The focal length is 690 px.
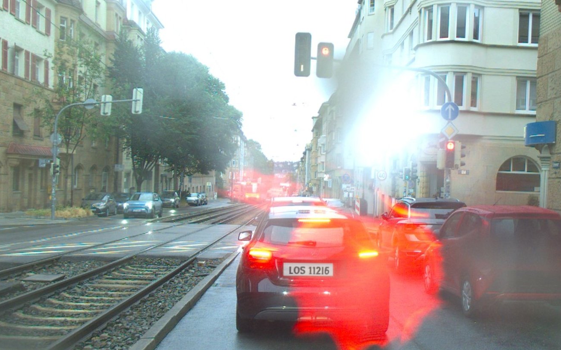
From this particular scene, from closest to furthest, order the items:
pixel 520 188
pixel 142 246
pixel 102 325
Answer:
1. pixel 102 325
2. pixel 142 246
3. pixel 520 188

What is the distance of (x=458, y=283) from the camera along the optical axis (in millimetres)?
9861

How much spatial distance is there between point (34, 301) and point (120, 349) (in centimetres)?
388

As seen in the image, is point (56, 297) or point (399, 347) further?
point (56, 297)

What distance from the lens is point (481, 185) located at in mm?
34085

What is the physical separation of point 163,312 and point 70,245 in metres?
11.4

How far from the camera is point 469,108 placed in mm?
33873

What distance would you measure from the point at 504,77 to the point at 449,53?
10.1 feet

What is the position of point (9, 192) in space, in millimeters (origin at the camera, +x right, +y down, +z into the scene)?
(-15546, 956, 40429)

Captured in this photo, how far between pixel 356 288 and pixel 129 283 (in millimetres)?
6594

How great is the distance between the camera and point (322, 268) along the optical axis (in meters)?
7.49

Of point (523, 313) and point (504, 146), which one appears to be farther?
point (504, 146)

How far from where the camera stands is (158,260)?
54.5ft

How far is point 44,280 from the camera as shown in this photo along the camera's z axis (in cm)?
1264

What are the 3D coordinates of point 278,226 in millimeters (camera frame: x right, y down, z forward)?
(-23, 539, 7612)

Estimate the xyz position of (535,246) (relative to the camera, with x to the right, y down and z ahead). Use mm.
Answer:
(3327, 889, 8872)

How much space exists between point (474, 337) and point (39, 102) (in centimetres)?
4171

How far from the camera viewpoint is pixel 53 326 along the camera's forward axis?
888 cm

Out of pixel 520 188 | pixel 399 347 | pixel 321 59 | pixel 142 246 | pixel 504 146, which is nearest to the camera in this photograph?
pixel 399 347

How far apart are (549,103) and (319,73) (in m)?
7.09

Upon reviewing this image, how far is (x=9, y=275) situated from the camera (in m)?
13.2

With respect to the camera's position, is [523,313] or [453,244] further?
[453,244]

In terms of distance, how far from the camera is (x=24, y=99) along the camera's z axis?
140 feet
